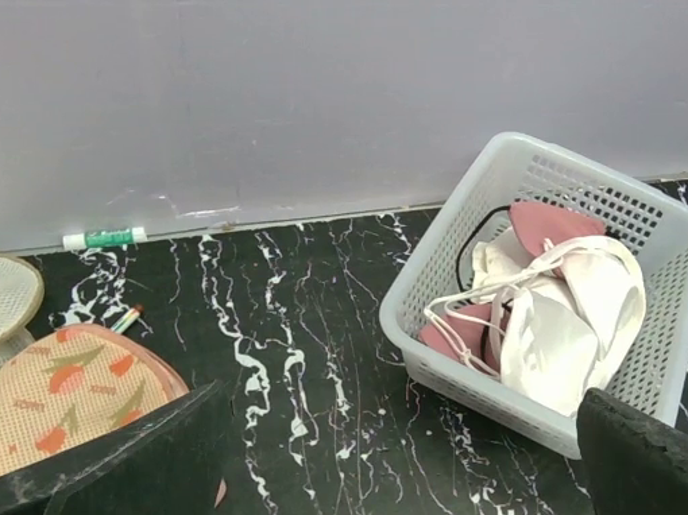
Question: If this photo were flipped left to right, which half would the part of the laundry bag at (84, 382) appear in, left or right?
Answer: right

Question: Where would you grab the laundry bag at (84, 382), its right or left side, to pull it in toward the middle of the image?
Answer: right

